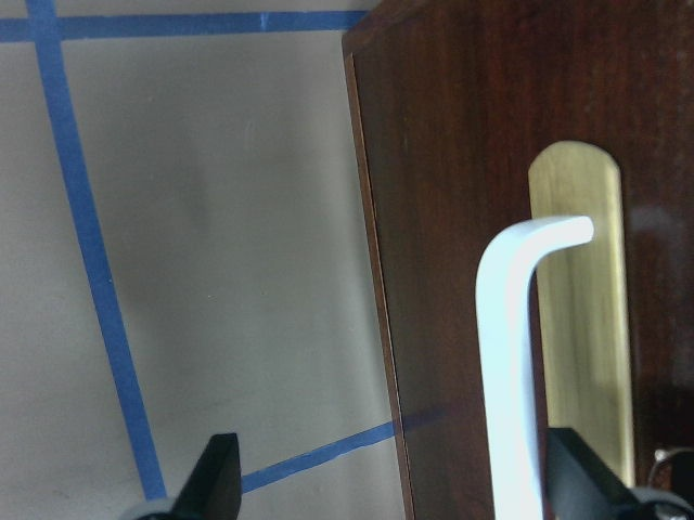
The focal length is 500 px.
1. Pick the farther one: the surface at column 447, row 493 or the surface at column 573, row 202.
the surface at column 447, row 493
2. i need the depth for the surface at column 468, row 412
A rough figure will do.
around 0.22 meters
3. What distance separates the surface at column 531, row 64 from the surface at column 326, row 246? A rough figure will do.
around 0.15 meters
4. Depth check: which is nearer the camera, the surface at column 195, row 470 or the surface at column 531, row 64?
the surface at column 195, row 470
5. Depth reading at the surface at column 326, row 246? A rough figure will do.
around 0.28 meters
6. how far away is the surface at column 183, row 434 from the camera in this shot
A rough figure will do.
around 0.26 meters
